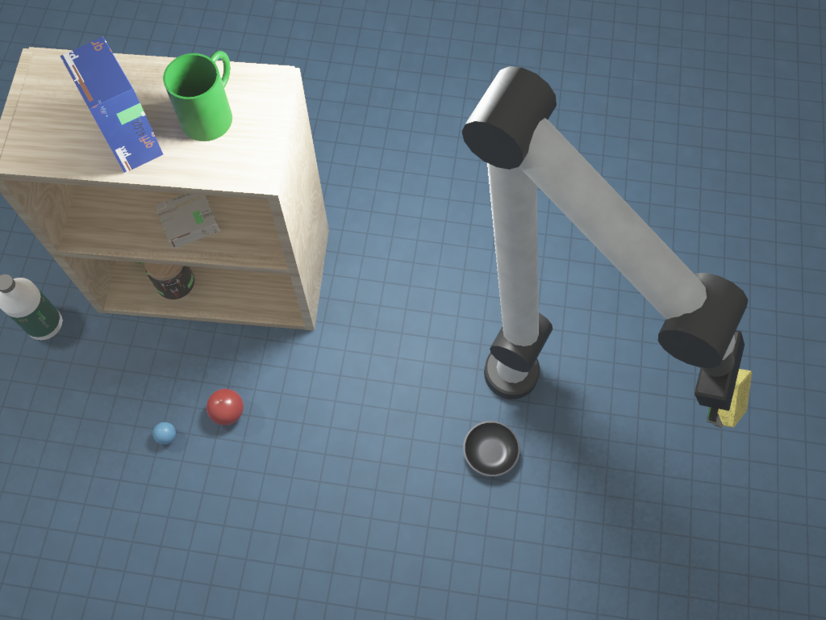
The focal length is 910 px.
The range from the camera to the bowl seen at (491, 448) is 1.64 m.
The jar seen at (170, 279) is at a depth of 1.67 m.
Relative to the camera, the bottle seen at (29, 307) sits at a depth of 1.61 m.
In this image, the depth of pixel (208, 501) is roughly 1.61 m.
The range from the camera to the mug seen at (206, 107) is 1.24 m.
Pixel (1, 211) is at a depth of 1.83 m.
